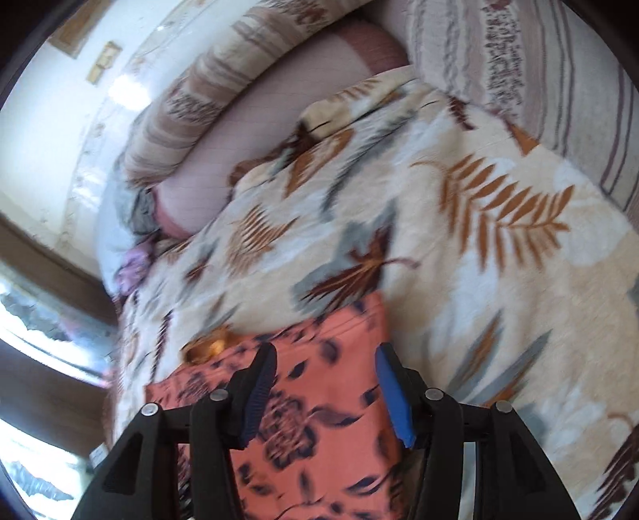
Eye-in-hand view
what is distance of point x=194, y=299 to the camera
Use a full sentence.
The distance between the lens and point x=194, y=299 is 422 millimetres.
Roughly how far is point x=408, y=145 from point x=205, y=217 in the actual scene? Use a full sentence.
The Euclidean distance from point x=408, y=145 to point x=205, y=217 measures 525 millimetres.
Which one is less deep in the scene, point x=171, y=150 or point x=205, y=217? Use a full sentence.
In the depth comparison of point x=171, y=150 and point x=205, y=217, the closer one is point x=171, y=150.
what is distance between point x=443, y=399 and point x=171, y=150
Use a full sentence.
distance from point x=443, y=399 to point x=171, y=150 is roughly 604 millimetres
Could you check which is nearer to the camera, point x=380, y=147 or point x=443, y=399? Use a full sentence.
Of the two, point x=380, y=147 and point x=443, y=399, the one nearest the camera is point x=443, y=399.
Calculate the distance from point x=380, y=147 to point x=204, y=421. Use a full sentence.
A straight line from point x=380, y=147 to point x=204, y=421 would be 353 millimetres long.
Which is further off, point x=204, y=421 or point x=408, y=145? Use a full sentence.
In terms of distance to the camera, between point x=204, y=421 and point x=408, y=145 the larger belongs to point x=408, y=145.
